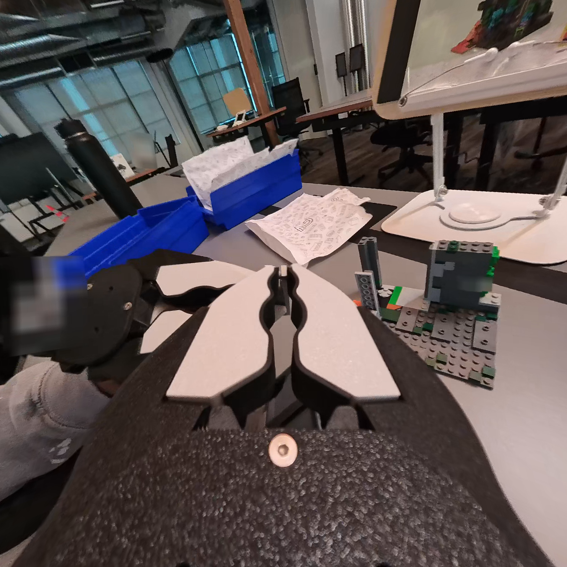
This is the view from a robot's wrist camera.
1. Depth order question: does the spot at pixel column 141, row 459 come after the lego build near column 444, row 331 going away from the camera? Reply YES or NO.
NO.
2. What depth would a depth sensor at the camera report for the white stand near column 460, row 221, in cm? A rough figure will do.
Looks like 35cm.
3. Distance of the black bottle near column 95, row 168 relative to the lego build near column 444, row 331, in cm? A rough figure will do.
It's about 97cm.
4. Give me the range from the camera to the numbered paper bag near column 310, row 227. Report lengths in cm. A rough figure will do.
Around 48cm.
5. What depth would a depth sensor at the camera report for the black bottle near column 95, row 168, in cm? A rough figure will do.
The depth is 73cm.
